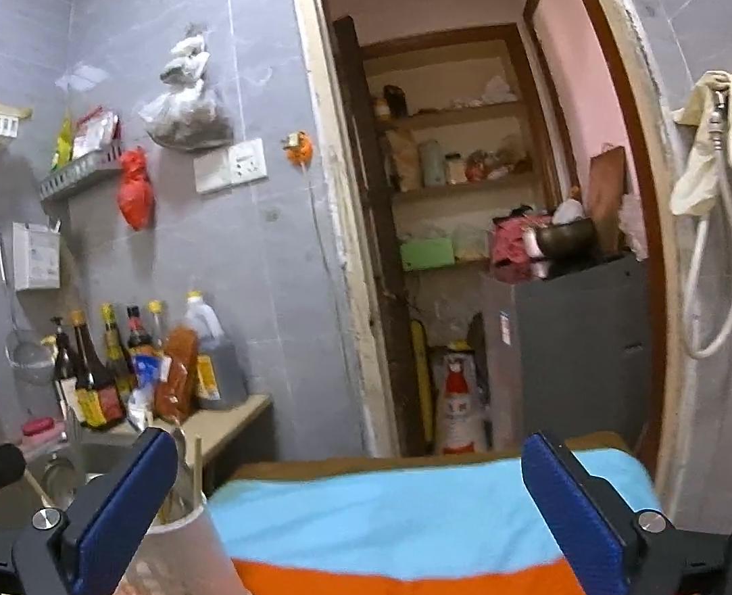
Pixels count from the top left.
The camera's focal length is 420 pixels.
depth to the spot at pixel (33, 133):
78.1cm.
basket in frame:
Yes.
